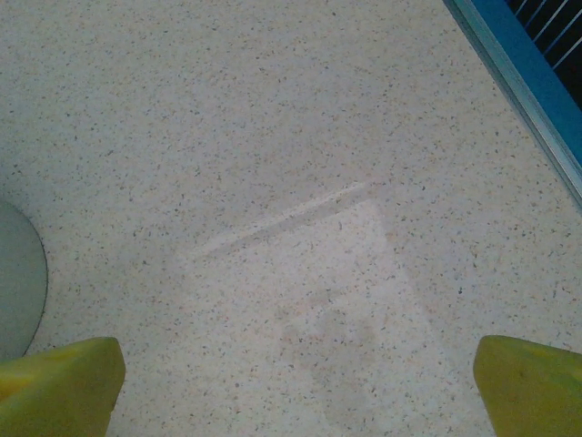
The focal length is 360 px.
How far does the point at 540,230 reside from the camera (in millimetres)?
315

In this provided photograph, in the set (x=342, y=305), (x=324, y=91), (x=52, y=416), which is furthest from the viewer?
(x=324, y=91)

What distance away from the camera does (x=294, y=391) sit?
0.302 meters

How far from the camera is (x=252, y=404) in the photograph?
0.303 metres

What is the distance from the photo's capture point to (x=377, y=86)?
0.364 meters

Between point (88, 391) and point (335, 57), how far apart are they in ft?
1.241

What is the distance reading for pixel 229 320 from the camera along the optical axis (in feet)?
1.056

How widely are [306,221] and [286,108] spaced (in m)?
0.122

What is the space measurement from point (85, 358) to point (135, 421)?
0.286 metres

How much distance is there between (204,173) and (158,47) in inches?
6.63

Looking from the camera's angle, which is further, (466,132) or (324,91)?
(324,91)

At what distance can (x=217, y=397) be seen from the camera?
0.307m

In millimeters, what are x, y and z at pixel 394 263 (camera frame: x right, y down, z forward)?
(92, 37, 320)

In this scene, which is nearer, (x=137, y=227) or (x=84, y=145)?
(x=137, y=227)

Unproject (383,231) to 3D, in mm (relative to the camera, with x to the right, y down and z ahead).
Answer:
(84, 9, 328)

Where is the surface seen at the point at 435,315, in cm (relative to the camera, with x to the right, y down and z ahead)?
(12.3, 8.0, 30.6)

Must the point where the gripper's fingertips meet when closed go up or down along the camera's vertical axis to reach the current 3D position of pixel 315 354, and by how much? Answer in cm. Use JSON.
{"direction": "down", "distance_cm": 8.0}

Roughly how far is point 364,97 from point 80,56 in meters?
0.331

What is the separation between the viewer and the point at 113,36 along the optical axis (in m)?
0.414

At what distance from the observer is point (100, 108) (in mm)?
391

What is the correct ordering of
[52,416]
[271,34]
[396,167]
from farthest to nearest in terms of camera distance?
1. [271,34]
2. [396,167]
3. [52,416]

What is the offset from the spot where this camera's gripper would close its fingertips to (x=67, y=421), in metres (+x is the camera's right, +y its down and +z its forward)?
(-0.047, 0.006, -0.021)

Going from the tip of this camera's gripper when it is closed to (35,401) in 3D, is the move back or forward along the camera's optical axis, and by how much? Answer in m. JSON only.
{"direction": "back", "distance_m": 0.029}

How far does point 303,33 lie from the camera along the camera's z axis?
38.9 cm

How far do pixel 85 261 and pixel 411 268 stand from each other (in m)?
0.312

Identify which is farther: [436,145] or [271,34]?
[271,34]

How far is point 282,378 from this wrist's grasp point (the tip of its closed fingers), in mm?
235
